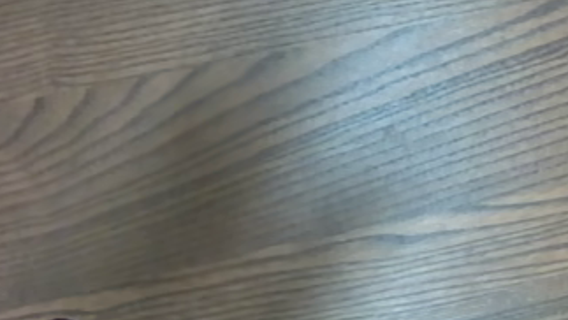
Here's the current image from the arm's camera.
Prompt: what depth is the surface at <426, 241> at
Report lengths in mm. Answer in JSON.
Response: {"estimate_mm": 358}

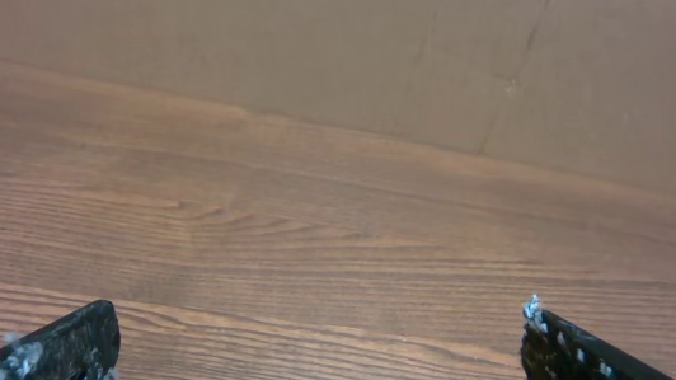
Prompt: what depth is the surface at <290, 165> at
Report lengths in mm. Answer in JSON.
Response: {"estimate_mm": 491}

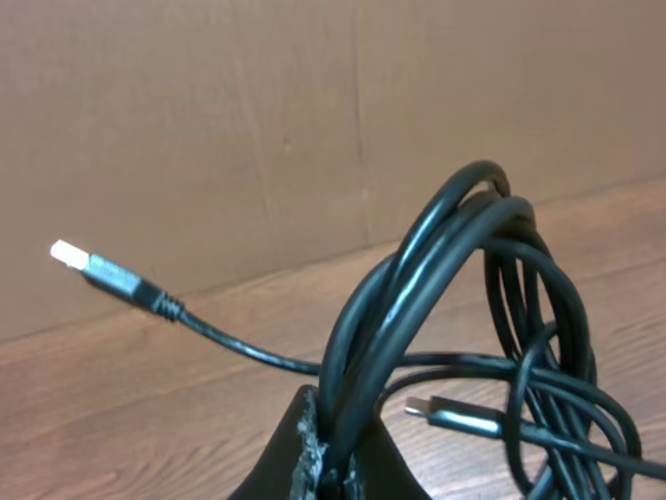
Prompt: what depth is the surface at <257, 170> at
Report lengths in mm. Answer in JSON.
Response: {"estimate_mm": 612}

